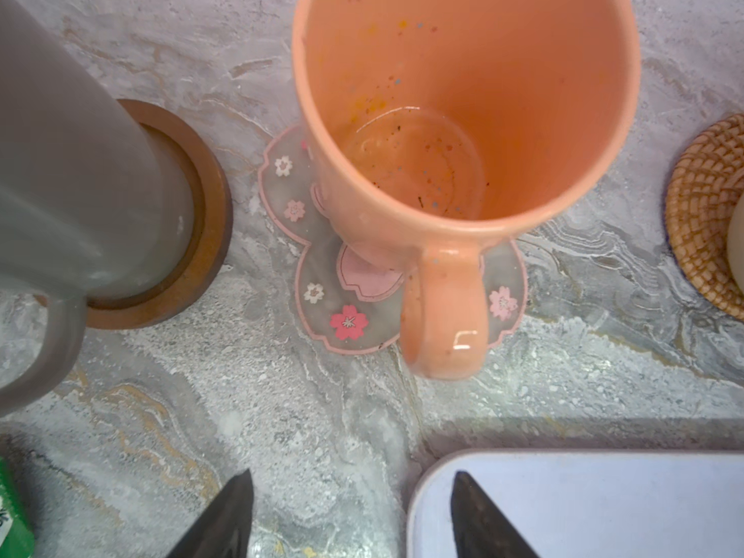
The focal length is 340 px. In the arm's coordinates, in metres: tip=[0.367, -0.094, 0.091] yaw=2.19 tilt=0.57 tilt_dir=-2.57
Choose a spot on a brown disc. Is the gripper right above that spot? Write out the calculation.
Brown disc: pixel (726, 156)
Where the gripper would land: (347, 418)
Offset right in the picture ≈ 0.200 m
Offset up in the picture ≈ 0.126 m
Picture right, in the arm's axes = (cos(yaw), sin(yaw)) = (cos(2.19), sin(2.19)) = (-0.580, 0.814)
Picture up, in the arm's axes = (-sin(yaw), cos(yaw)) = (-0.814, -0.580)
Move = offset right · picture right + offset up · picture up = 0.200 · (-0.580, 0.814) + 0.126 · (-0.814, -0.580) = (-0.219, 0.090) m
Goal = tip + move = (0.367, -0.094) + (-0.219, 0.090) = (0.148, -0.004) m
Length of the move = √((-0.219)² + 0.090²) = 0.237 m
Lined up (within 0.02 m)? 0.237 ≥ 0.02, so no
